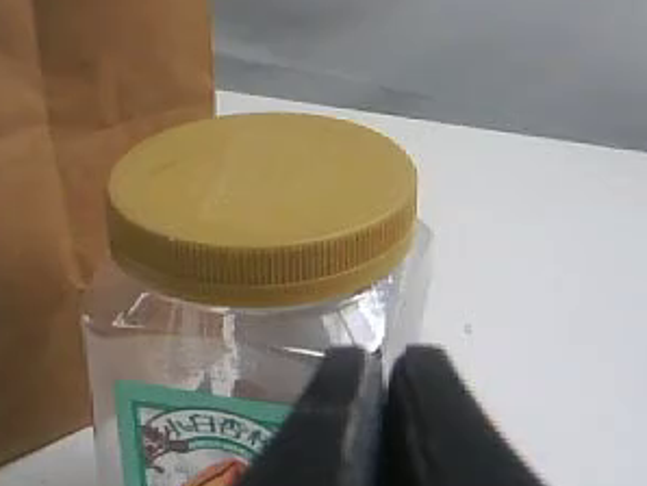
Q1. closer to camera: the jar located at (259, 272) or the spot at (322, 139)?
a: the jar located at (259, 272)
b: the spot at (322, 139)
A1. a

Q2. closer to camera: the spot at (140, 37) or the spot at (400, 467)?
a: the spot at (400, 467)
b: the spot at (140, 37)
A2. a

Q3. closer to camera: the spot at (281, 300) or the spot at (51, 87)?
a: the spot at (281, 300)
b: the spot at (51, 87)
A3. a

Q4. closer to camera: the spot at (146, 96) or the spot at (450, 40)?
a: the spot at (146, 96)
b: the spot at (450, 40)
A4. a

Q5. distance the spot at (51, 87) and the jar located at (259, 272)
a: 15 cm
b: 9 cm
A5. a

